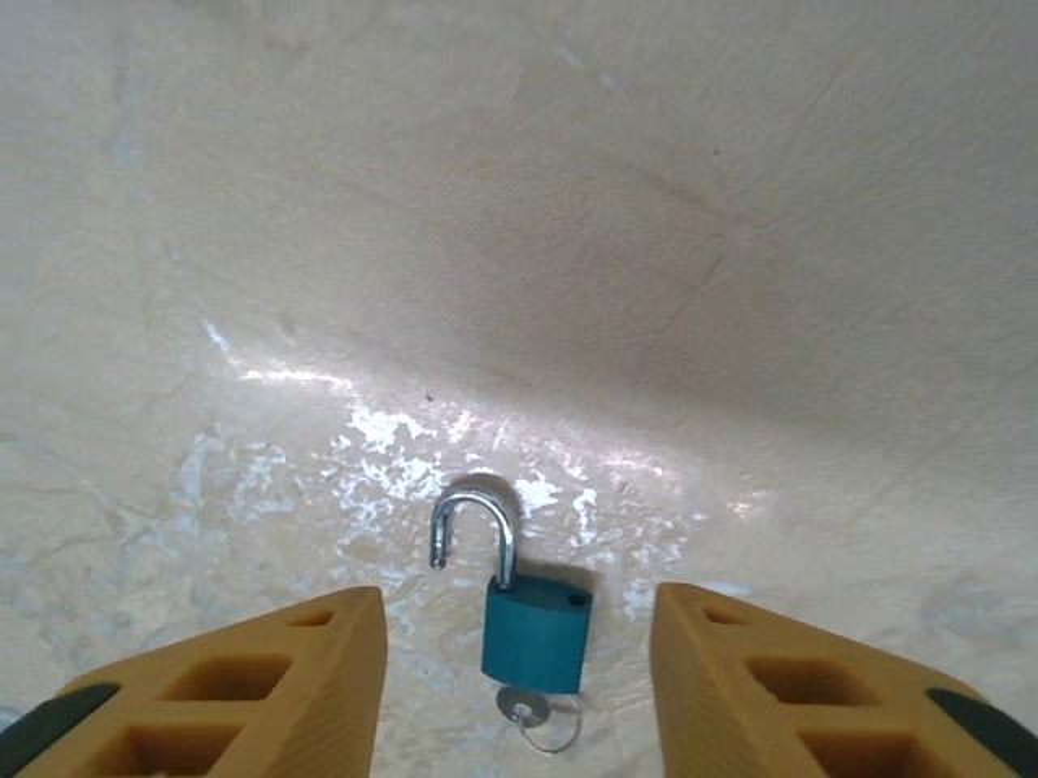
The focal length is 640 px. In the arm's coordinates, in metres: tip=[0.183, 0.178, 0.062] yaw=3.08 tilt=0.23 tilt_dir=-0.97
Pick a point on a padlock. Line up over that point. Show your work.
Padlock: pixel (536, 624)
Where the gripper would land: (554, 470)
Offset right in the picture ~ -0.003 m
Offset up in the picture ~ -0.034 m
Picture right, in the arm's axes = (cos(yaw), sin(yaw)) = (cos(3.08), sin(3.08)) = (-0.998, 0.062)
Picture up, in the arm's axes = (-sin(yaw), cos(yaw)) = (-0.062, -0.998)
Move = offset right * picture right + offset up * picture up = -0.003 * (-0.998, 0.062) + (-0.034) * (-0.062, -0.998) = (0.005, 0.034) m
Goal = tip + move = (0.183, 0.178) + (0.005, 0.034) = (0.188, 0.212) m
Length of the move = sqrt(0.005**2 + 0.034**2) = 0.034 m
Lined up before moving (within 0.02 m)? 0.034 >= 0.02, so no
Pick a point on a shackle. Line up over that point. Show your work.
Shackle: pixel (508, 542)
Where the gripper would land: (554, 470)
Offset right in the picture ~ -0.010 m
Offset up in the picture ~ -0.018 m
Picture right, in the arm's axes = (cos(yaw), sin(yaw)) = (cos(3.08), sin(3.08)) = (-0.998, 0.062)
Picture up, in the arm's axes = (-sin(yaw), cos(yaw)) = (-0.062, -0.998)
Move = offset right * picture right + offset up * picture up = -0.010 * (-0.998, 0.062) + (-0.018) * (-0.062, -0.998) = (0.011, 0.017) m
Goal = tip + move = (0.183, 0.178) + (0.011, 0.017) = (0.194, 0.195) m
Length of the move = sqrt(0.011**2 + 0.017**2) = 0.02025 m
Lined up before moving (within 0.02 m)? 0.02025 >= 0.02, so no
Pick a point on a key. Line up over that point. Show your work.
Key: pixel (536, 713)
Where the gripper would land: (554, 470)
Offset right in the picture ~ -0.004 m
Offset up in the picture ~ -0.066 m
Picture right, in the arm's axes = (cos(yaw), sin(yaw)) = (cos(3.08), sin(3.08)) = (-0.998, 0.062)
Picture up, in the arm's axes = (-sin(yaw), cos(yaw)) = (-0.062, -0.998)
Move = offset right * picture right + offset up * picture up = -0.004 * (-0.998, 0.062) + (-0.066) * (-0.062, -0.998) = (0.008, 0.066) m
Goal = tip + move = (0.183, 0.178) + (0.008, 0.066) = (0.191, 0.244) m
Length of the move = sqrt(0.008**2 + 0.066**2) = 0.066 m
Lined up before moving (within 0.02 m)? 0.066 >= 0.02, so no
